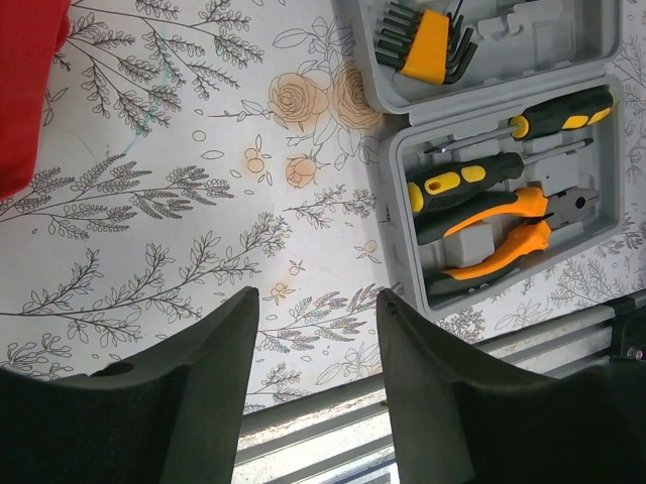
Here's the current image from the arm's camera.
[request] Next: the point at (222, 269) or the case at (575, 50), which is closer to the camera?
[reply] Going with the point at (222, 269).
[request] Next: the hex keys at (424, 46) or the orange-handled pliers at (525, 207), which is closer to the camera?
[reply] Going with the hex keys.
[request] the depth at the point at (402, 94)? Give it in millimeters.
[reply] The depth is 228 millimeters.
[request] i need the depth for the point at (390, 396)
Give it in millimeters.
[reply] About 122 millimeters from the camera.
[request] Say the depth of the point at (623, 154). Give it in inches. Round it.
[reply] About 11 inches from the camera.
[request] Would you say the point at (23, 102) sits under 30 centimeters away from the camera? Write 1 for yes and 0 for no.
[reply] 1
